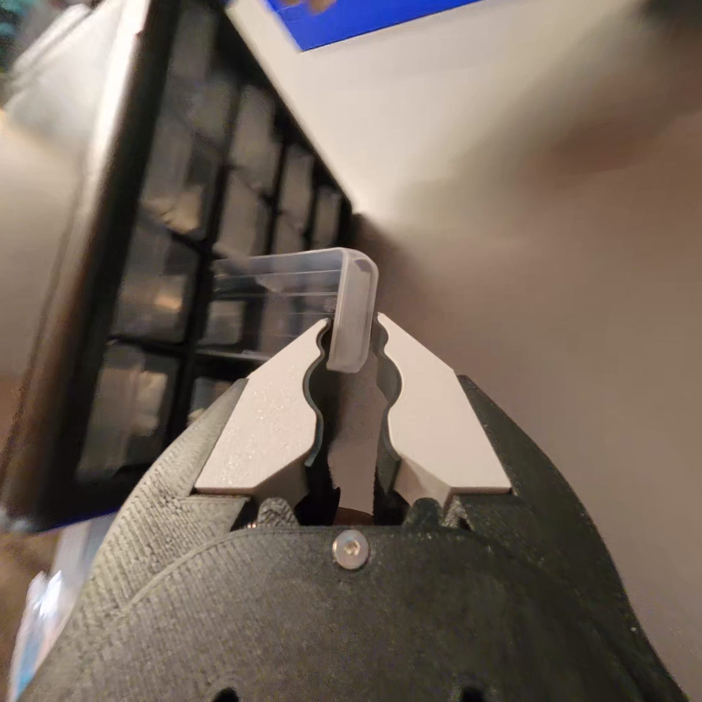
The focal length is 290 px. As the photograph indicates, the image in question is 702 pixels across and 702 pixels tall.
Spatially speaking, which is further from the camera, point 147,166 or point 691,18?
point 691,18

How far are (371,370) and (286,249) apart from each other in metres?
0.13

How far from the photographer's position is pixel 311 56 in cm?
40.1

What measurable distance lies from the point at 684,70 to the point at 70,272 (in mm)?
411

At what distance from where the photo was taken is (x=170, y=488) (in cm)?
6.4

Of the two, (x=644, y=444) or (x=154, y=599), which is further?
(x=644, y=444)

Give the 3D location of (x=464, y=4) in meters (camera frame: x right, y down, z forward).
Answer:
(0.120, -0.366, 0.311)

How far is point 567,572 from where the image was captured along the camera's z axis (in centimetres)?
5.1

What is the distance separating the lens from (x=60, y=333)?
0.348 ft

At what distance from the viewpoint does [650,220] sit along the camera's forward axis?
0.695ft

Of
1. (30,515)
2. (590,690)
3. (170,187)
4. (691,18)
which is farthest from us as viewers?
(691,18)

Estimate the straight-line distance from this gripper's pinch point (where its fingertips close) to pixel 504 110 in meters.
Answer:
0.28

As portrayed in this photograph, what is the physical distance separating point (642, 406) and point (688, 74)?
24.9 cm

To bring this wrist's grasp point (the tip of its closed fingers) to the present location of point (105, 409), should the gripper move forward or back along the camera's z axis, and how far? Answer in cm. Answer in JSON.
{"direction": "back", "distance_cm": 3.4}

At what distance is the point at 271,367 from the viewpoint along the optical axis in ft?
0.33

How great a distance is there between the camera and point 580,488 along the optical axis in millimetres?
200

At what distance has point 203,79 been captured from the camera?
156 mm

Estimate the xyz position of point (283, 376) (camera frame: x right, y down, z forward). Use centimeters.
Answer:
(-2.2, 0.8, 9.6)

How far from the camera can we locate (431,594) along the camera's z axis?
0.148 feet

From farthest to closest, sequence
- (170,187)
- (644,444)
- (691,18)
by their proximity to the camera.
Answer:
(691,18)
(644,444)
(170,187)

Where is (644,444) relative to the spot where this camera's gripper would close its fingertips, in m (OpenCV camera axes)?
(0.190, 0.077, 0.039)

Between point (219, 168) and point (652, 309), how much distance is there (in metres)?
0.30

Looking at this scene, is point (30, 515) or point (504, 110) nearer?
point (30, 515)

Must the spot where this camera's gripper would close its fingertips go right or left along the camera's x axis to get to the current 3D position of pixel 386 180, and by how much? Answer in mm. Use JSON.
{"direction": "right", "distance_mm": 37}

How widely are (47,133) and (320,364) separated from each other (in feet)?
0.60

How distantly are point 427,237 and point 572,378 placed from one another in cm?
17.0

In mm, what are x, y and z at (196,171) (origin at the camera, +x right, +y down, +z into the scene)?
(-84, -98, 161)
